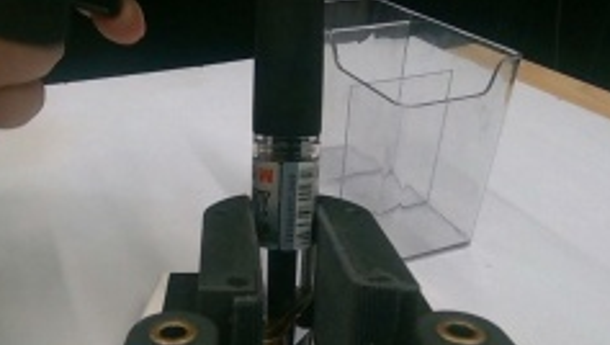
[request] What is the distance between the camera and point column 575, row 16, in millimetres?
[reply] 1498 millimetres
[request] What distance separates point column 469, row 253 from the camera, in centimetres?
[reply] 30.3 centimetres
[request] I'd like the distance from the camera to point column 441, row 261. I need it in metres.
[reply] 0.295 metres
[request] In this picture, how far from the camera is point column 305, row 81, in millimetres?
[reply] 81 millimetres
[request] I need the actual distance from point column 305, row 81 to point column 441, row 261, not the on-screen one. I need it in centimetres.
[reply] 23.3 centimetres
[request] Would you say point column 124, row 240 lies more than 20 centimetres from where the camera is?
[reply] yes
